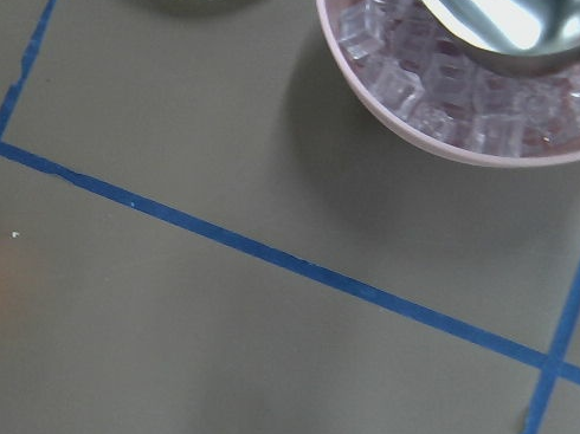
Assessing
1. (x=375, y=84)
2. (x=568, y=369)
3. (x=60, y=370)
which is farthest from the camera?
(x=60, y=370)

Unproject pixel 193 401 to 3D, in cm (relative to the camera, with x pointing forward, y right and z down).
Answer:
(35.6, -6.3, 12.1)

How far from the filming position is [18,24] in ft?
1.301

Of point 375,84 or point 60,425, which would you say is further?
point 60,425

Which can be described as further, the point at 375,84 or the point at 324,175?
the point at 324,175

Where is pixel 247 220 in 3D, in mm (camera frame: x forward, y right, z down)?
(367, -28, 2)

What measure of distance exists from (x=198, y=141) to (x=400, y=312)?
0.583ft

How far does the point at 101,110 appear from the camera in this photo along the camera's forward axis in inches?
15.12

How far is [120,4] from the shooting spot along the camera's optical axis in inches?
15.45

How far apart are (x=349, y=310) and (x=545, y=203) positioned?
0.143m

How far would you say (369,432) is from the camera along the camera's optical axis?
1.132ft

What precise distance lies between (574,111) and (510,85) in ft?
0.119

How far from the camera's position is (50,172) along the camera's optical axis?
0.381 m

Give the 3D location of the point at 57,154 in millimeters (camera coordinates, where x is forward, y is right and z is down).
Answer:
(383, -163, -44)

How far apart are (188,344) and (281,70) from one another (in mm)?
196

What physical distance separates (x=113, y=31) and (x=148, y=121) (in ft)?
0.235

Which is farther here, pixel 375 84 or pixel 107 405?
pixel 107 405

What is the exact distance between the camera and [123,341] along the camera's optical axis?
0.364 meters

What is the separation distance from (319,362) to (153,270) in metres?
0.126

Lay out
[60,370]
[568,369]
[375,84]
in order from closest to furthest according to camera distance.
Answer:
[375,84] → [568,369] → [60,370]

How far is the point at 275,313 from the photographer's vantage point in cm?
35.8

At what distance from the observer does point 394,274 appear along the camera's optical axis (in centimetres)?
35.5

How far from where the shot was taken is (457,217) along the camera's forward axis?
0.356m
